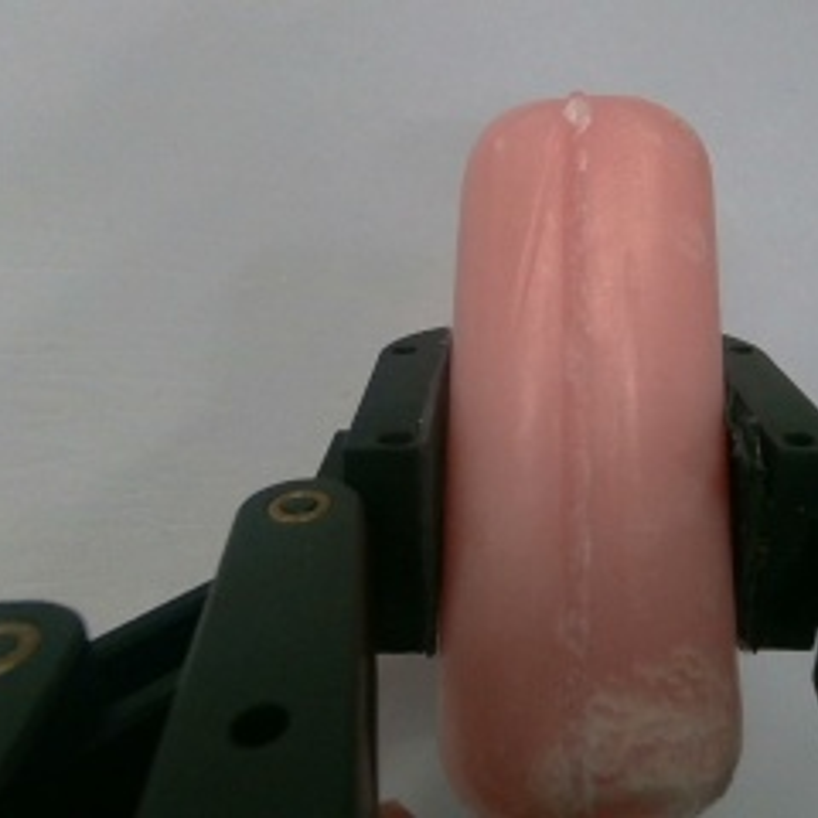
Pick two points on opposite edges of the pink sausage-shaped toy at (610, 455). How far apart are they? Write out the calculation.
Real size ≈ 3.1 cm
Endpoints: (451, 461), (724, 452)
Apparent size = √((724 − 451)² + (461 − 452)²) = 273 px
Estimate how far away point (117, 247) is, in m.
0.125
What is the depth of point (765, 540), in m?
0.080
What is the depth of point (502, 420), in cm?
8.3
